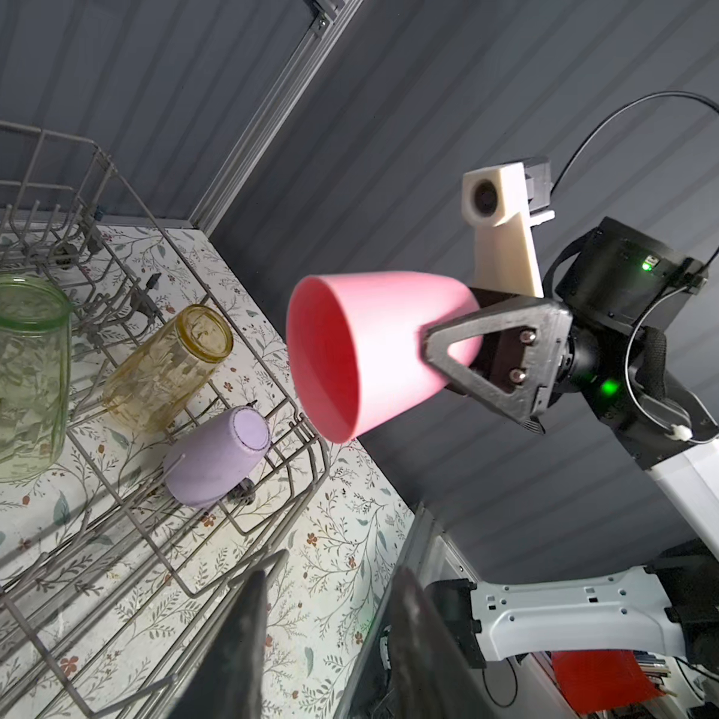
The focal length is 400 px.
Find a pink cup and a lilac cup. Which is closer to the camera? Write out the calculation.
Pink cup: at (358, 318), depth ≈ 19.1 cm
Lilac cup: at (214, 455), depth ≈ 39.4 cm
Compare the depths: 19.1 < 39.4
Closer to the camera: pink cup
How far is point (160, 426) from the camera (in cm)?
44.7
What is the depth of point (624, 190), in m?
0.576
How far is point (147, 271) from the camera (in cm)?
66.2
